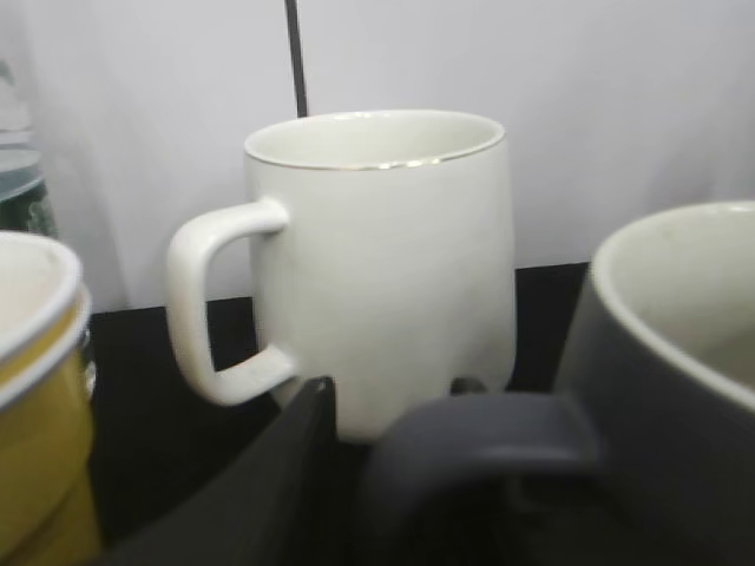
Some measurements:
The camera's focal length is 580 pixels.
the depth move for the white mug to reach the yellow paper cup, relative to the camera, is closer
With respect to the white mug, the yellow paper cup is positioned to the left in the frame.
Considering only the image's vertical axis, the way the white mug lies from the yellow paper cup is up.
